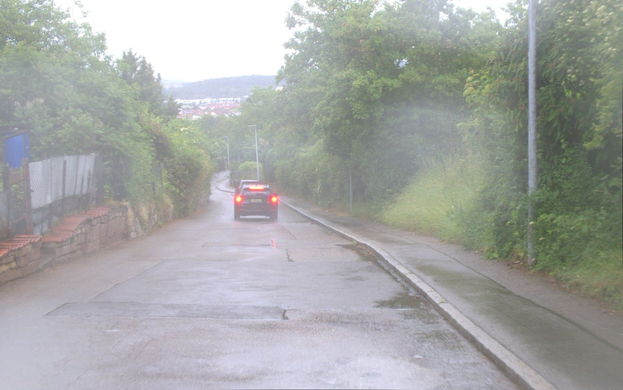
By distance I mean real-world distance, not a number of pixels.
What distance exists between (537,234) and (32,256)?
724cm

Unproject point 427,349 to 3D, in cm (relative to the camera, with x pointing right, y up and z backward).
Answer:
(106, -141, -998)

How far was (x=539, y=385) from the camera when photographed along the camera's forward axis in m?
7.71

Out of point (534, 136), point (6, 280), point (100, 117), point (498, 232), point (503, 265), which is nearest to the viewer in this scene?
point (6, 280)

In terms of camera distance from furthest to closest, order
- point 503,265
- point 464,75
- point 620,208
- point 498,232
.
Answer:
point 464,75 > point 498,232 > point 503,265 > point 620,208

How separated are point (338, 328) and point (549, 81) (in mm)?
5842

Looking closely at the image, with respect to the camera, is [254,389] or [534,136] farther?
[534,136]

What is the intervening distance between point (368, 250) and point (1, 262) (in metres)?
11.3

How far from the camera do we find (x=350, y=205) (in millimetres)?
48830

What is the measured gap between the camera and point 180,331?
11070 millimetres

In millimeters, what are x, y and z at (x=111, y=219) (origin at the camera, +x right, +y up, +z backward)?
(-4028, -580, -22584)

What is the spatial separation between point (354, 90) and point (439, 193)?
7.33 m

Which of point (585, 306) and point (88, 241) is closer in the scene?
point (585, 306)

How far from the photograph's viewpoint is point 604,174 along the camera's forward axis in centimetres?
1617

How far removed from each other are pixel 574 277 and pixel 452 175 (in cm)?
1552

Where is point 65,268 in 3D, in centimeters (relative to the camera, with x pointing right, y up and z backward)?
(-407, -128, -1854)

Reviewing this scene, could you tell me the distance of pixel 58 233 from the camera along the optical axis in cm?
1986

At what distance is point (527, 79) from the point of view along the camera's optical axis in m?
16.1

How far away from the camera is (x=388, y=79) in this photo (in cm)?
3406

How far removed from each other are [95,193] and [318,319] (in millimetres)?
11341

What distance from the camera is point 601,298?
12.0 meters

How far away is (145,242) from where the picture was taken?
86.5ft
